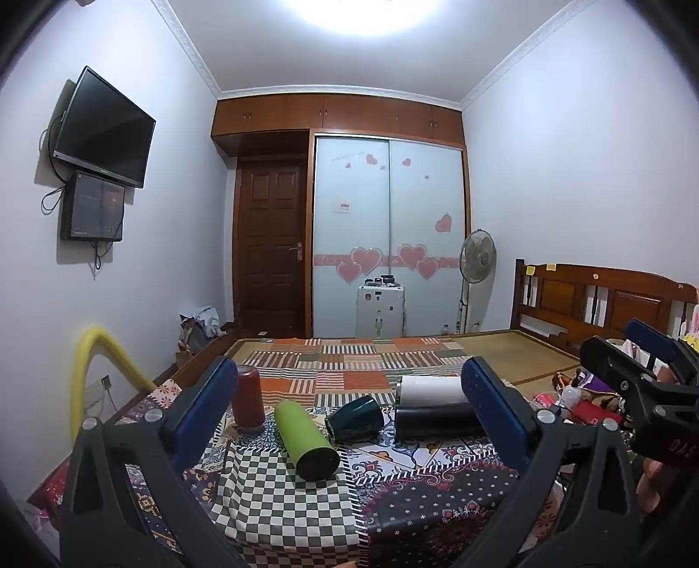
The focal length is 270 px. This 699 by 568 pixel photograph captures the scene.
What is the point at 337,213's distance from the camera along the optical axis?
2302 mm

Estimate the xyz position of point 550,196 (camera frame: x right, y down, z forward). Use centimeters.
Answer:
(126.0, -53.1, 128.2)

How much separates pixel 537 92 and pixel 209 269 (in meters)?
3.13

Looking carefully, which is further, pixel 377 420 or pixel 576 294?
pixel 576 294

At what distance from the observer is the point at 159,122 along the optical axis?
1195 millimetres

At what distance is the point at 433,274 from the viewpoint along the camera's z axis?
2.40m

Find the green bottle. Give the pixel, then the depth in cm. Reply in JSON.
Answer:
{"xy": [306, 441], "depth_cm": 31.7}

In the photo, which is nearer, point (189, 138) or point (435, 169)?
point (189, 138)

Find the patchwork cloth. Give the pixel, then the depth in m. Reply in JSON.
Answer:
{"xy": [306, 503], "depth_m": 0.254}

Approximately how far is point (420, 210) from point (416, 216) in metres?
0.08

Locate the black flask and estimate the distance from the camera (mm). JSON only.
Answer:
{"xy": [437, 421], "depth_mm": 383}

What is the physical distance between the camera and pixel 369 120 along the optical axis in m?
2.19

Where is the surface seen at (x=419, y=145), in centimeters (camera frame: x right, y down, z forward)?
(66.1, -129.4, 227.8)

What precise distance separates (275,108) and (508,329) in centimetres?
275.8

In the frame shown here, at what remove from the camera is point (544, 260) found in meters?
1.39

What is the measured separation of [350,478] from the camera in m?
0.31

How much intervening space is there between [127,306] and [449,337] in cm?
193.7

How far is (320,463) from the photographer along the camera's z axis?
0.30 metres

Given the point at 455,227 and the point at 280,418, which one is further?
the point at 455,227

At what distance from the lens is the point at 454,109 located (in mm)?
2238
